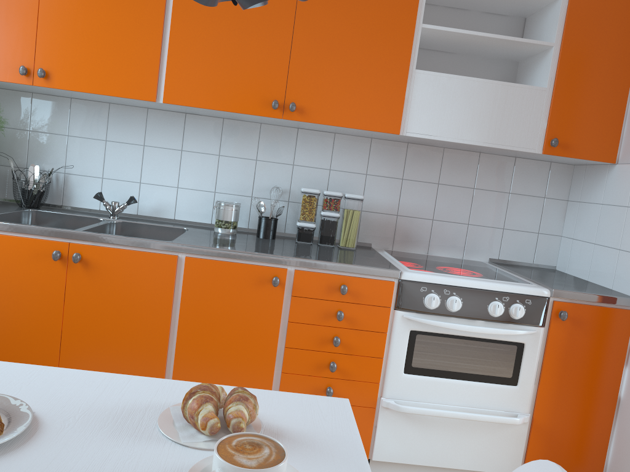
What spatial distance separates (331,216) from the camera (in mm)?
2566

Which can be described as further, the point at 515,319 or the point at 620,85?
the point at 620,85

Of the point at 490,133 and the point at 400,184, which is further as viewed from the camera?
the point at 400,184

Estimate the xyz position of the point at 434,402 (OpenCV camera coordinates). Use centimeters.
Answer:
(55, 70, 220)

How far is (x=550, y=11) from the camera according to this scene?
2457 millimetres

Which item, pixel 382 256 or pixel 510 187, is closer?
pixel 382 256

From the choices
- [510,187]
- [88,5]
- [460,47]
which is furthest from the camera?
[510,187]

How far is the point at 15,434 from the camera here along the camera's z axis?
2.47ft

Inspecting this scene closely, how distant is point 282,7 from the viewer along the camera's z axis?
2.31m

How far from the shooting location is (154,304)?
2115 millimetres

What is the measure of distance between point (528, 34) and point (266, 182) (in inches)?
58.0

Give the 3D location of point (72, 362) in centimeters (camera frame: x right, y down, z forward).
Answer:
(-88, 52, 213)

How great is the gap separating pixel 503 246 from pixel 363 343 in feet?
3.63

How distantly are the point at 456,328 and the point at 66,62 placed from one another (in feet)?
6.37

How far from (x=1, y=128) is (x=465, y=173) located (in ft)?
7.32

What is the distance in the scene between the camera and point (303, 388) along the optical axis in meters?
2.18

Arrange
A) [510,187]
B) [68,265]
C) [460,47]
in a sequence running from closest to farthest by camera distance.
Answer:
1. [68,265]
2. [460,47]
3. [510,187]

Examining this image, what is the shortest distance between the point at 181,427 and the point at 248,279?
127 cm

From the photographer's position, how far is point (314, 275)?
6.98 feet

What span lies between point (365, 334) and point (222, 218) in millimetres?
869

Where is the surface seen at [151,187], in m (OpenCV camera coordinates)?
(-0.74, -0.21, 2.73)

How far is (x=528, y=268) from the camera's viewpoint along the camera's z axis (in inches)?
107

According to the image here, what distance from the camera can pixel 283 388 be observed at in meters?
2.17
